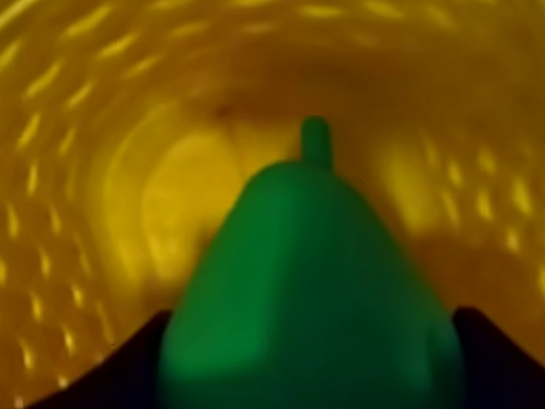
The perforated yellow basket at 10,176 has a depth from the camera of 16.2 cm.
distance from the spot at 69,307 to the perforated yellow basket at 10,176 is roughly 4.7 cm
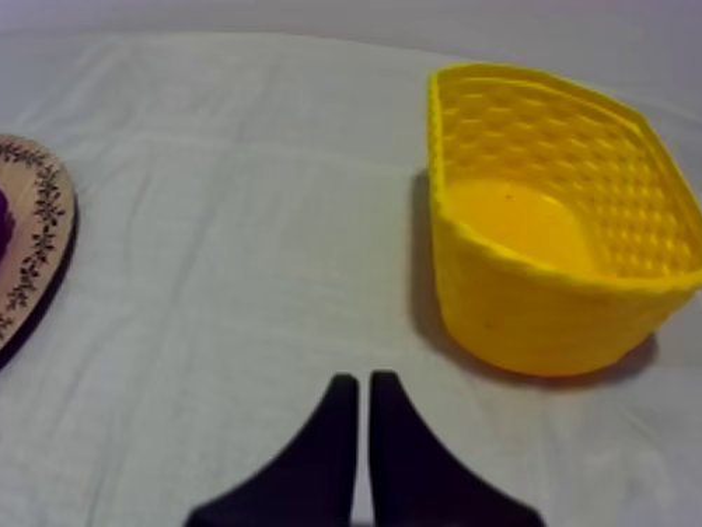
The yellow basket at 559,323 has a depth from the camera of 25.9 cm.
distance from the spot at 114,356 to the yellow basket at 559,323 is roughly 24.4 cm
